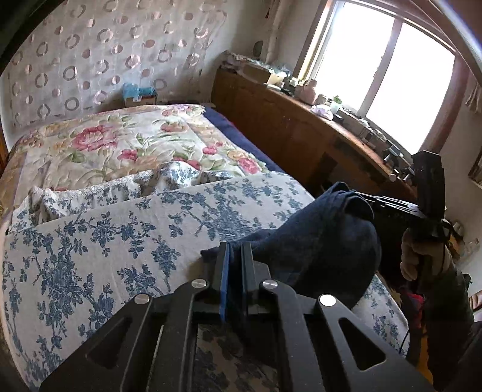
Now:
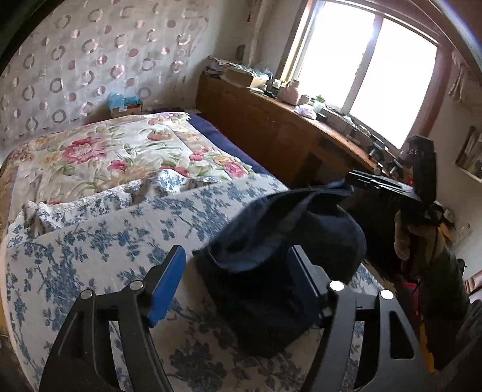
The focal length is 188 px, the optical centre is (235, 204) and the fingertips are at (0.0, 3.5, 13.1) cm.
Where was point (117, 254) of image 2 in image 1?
[119, 249]
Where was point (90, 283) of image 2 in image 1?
[88, 279]
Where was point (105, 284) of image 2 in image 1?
[104, 281]
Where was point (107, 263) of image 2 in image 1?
[107, 258]
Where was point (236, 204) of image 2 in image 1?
[251, 202]
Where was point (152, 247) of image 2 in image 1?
[157, 244]
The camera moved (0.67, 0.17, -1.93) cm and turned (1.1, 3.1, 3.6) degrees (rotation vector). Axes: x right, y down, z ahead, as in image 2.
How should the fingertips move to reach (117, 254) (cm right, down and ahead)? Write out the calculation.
Same point in image 1: (119, 249)
Lens distortion: too large to triangulate
Depth: about 18.3 cm
Right of the camera: about -13.9 cm
Down from the camera: about 5.8 cm
Offset = (right, down, depth) - fingertips = (-13.9, 5.8, 18.3) - (0.0, 3.5, 13.1) = (-13.9, 2.3, 5.2) cm
If I closed now, would that point be between the fingertips? no
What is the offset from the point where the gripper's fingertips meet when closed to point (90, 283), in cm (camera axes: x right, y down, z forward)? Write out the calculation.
Same point in image 1: (88, 279)
Lens distortion: too large to triangulate
Depth: about 14.7 cm
Right of the camera: about -16.0 cm
Down from the camera: about 8.7 cm
Offset = (right, down, depth) - fingertips = (-16.0, 8.7, 14.7) - (0.0, 3.5, 13.1) = (-16.0, 5.2, 1.6) cm
If I closed now, would that point be between the fingertips? no
